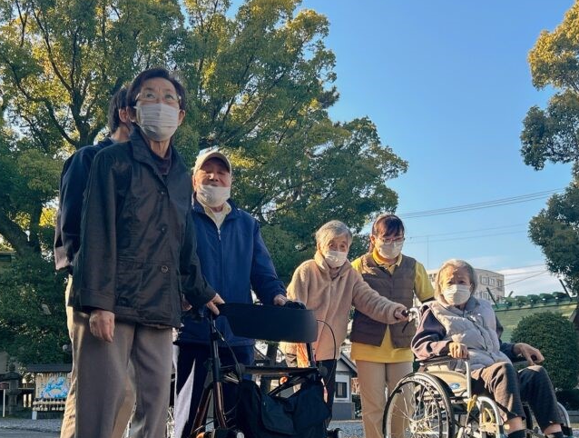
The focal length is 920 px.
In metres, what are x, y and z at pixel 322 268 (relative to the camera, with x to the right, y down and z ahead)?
(0.19, 0.29, 5.44)

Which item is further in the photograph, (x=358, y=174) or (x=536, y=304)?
(x=536, y=304)

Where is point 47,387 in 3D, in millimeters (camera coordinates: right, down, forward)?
(-5341, 3717, 20261)

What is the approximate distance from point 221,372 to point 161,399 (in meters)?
0.47

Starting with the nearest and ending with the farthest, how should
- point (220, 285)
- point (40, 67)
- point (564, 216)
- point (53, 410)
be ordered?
point (220, 285)
point (53, 410)
point (40, 67)
point (564, 216)

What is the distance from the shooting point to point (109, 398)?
355 centimetres

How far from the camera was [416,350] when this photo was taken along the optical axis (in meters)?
5.14

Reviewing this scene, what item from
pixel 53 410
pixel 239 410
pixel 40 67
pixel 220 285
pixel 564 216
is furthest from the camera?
pixel 564 216

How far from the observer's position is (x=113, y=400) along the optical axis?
3.56 m

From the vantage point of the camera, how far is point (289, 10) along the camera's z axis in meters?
25.4

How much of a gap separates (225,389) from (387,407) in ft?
4.27

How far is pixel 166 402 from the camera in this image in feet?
12.2

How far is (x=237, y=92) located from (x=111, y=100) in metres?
20.6

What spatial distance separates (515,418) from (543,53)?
3067 cm

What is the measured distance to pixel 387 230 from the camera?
18.5 ft

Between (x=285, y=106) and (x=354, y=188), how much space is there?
9.41 ft

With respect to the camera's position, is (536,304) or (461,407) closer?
(461,407)

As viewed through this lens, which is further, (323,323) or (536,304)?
(536,304)

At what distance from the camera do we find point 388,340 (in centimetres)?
550

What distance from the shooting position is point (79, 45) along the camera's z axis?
912 inches

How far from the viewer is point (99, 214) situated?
3544 millimetres

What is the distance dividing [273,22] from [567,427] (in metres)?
21.5

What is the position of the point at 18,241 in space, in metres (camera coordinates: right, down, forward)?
(-7.37, 0.61, 24.94)
